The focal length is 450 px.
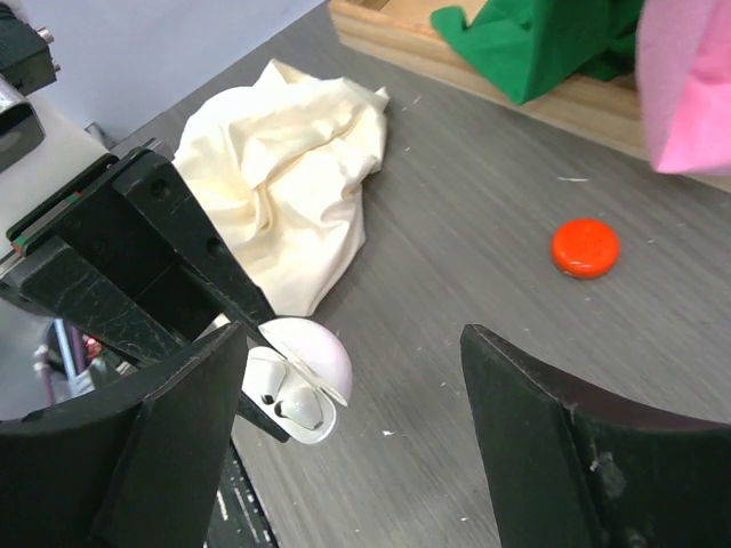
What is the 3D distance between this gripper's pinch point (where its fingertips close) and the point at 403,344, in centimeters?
23.1

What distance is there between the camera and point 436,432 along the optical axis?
33.9 cm

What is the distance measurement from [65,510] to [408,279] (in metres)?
0.35

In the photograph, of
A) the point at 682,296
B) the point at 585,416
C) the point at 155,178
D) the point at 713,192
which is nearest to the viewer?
the point at 585,416

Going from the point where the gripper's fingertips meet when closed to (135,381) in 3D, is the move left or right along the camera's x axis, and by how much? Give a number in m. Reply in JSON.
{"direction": "left", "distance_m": 0.045}

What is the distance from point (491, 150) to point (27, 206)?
37.7 cm

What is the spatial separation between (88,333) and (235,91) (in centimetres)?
33.8

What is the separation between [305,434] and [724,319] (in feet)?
1.04

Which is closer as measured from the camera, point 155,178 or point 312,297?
point 155,178

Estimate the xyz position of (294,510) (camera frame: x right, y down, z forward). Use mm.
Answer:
(-50, 178, 343)

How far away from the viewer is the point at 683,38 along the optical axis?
234 mm

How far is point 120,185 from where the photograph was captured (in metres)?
0.17

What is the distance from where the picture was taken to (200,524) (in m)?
0.11

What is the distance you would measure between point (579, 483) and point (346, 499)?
0.30m

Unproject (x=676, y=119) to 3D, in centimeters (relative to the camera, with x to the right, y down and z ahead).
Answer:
(20.7, -10.4, 28.9)

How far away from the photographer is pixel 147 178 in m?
0.17

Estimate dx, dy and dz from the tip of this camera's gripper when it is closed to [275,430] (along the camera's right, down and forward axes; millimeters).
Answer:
(-34, 48, 46)

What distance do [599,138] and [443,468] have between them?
1.027 feet

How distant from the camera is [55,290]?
15.5 centimetres

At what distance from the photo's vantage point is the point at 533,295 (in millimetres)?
362

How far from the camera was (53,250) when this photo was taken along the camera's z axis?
0.15m

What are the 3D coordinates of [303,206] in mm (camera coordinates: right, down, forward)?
(-49, -64, 391)

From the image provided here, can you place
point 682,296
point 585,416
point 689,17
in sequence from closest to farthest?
point 585,416 → point 689,17 → point 682,296

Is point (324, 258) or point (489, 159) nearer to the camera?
point (324, 258)

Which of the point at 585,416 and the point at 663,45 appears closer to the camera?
the point at 585,416

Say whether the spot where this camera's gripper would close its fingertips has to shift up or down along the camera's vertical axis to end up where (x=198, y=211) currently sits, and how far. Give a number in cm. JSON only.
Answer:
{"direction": "up", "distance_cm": 4.5}

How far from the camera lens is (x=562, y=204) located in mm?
386
